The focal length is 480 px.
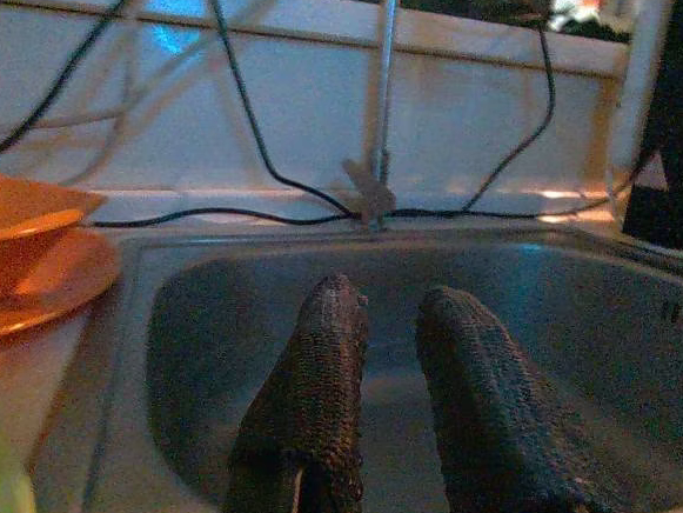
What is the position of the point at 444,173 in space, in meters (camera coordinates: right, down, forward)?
(0.128, -0.102, 0.593)

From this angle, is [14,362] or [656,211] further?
[656,211]

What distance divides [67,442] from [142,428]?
0.025 metres

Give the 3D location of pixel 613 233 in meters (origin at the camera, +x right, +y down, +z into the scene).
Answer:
(0.333, -0.028, 0.576)

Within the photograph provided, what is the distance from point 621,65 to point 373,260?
0.440 m

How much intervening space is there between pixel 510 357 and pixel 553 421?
1.2cm

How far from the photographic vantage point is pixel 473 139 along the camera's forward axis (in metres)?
0.591

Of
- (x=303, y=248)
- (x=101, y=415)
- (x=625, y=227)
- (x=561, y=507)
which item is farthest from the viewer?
(x=625, y=227)

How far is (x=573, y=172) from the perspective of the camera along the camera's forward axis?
66.7cm

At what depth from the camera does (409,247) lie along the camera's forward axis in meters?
0.501

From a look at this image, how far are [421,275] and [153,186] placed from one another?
29.3cm

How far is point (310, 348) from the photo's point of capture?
73mm

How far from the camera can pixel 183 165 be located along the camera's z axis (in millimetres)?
492

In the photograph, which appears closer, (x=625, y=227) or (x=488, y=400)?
(x=488, y=400)

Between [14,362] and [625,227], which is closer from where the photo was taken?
[14,362]

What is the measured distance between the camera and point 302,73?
0.493 m

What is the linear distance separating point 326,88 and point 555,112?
12.60 inches

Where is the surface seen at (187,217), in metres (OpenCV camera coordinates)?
(-0.160, -0.040, 0.496)

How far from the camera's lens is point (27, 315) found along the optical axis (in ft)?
0.843

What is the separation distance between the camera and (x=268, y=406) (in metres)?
0.066

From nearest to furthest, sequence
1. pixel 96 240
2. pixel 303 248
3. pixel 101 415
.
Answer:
1. pixel 101 415
2. pixel 96 240
3. pixel 303 248

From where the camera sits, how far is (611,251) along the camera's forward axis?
517mm

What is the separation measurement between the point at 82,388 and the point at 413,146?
450 millimetres
